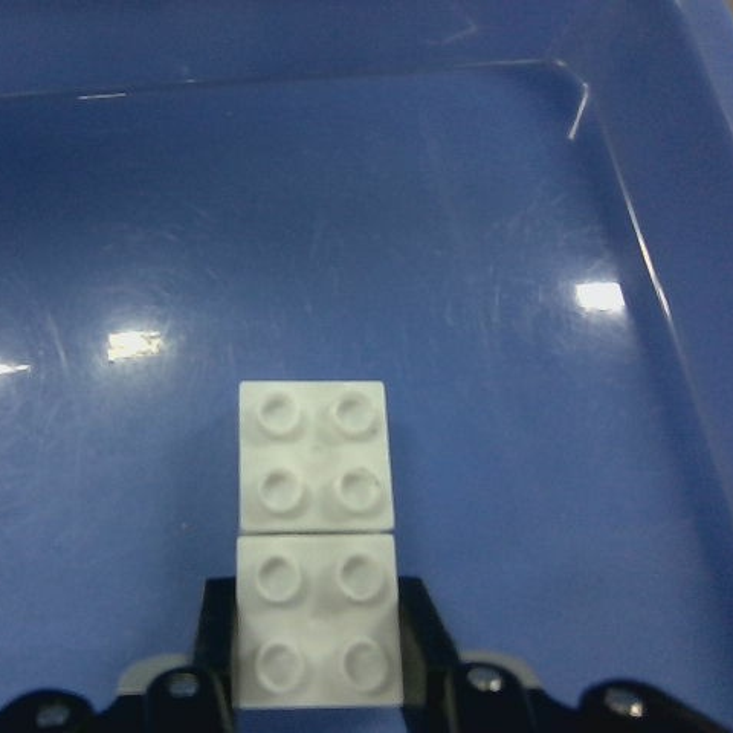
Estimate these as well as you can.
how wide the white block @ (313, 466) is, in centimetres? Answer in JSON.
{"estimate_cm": 3.1}
